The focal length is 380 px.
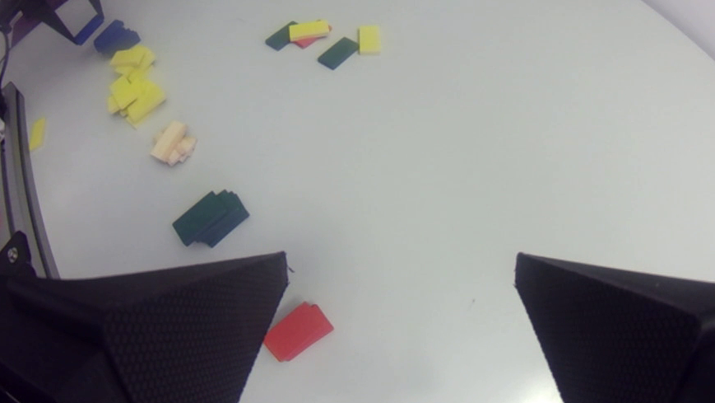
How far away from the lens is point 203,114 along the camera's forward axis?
333 millimetres

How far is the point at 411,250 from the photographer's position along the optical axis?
27.6 cm

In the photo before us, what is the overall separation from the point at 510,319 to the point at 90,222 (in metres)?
0.37

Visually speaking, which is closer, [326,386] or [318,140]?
[326,386]

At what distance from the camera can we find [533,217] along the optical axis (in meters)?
0.28

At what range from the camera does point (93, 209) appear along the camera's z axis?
0.964ft

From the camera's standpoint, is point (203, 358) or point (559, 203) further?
point (559, 203)

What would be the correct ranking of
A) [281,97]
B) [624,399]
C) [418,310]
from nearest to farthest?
[624,399] < [418,310] < [281,97]

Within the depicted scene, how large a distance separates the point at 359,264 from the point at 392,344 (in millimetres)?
63

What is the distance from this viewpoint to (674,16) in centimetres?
41.8

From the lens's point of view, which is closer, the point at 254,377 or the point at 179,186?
the point at 254,377

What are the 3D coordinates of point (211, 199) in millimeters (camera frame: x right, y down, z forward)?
(-108, 0, 265)

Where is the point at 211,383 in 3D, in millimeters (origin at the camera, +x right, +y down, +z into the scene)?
(-34, 42, 74)

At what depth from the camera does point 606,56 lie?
367 mm

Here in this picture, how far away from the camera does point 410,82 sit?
0.34m

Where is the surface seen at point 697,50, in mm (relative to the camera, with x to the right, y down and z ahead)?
(552, -237, 389)

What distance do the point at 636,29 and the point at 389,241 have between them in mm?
487

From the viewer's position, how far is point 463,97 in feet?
1.10

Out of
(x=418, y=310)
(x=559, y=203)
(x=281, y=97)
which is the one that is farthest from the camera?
(x=281, y=97)

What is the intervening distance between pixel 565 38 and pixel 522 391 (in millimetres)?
395

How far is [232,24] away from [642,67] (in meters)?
0.52

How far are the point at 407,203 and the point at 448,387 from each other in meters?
0.14

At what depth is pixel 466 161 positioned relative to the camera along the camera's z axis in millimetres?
307
